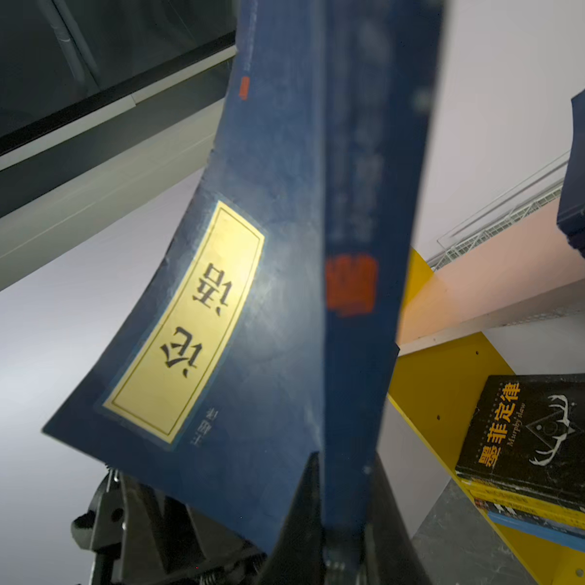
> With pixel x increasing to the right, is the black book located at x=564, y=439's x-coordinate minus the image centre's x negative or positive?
positive
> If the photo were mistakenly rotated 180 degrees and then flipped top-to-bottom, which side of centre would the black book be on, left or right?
left
